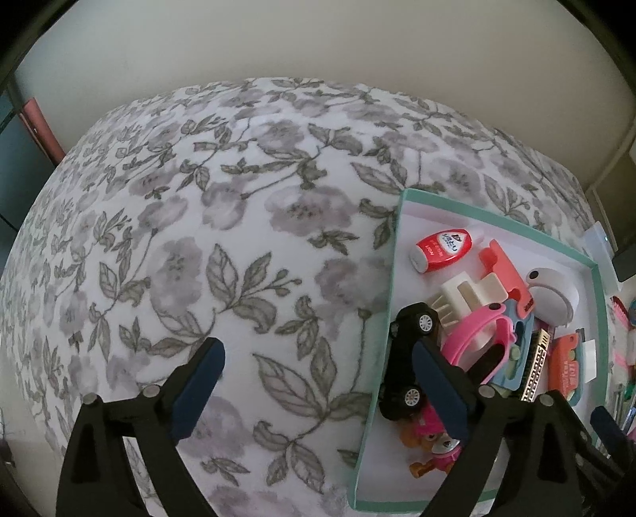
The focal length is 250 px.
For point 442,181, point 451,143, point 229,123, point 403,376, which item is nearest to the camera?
point 403,376

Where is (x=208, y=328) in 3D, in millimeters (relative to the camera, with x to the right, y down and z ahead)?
(-81, 41, 167)

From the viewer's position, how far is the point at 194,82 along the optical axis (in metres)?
0.374

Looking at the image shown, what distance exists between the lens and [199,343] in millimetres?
162

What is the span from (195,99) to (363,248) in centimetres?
42.6

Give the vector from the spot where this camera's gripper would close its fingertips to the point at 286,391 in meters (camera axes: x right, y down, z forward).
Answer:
(-0.020, 0.044, 0.019)

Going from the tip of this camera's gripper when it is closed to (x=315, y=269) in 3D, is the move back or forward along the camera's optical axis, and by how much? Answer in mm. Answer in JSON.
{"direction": "forward", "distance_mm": 53}

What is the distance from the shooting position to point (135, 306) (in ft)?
0.570

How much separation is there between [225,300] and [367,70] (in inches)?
16.85

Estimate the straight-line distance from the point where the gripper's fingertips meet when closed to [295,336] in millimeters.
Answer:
38

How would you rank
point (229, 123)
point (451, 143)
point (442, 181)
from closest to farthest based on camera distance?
point (442, 181)
point (451, 143)
point (229, 123)

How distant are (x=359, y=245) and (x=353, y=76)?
1.165ft

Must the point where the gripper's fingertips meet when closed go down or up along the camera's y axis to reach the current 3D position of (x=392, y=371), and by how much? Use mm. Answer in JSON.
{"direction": "down", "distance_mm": 22}

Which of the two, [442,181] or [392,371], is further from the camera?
[442,181]

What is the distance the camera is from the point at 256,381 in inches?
5.99

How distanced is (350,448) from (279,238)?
0.547 ft

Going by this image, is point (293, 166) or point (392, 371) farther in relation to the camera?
point (293, 166)

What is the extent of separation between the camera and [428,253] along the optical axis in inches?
6.35

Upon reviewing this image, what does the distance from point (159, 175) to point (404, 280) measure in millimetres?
297

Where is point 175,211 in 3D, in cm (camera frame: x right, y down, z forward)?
(-14.4, -6.3, 21.3)

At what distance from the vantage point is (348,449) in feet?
0.431

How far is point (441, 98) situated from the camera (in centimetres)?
30.9

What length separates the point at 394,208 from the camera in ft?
0.670

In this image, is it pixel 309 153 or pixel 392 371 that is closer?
pixel 392 371

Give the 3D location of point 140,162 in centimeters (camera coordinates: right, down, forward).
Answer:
(-25.5, -16.1, 25.8)

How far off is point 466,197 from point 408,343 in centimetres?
17.4

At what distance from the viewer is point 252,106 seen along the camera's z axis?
289 millimetres
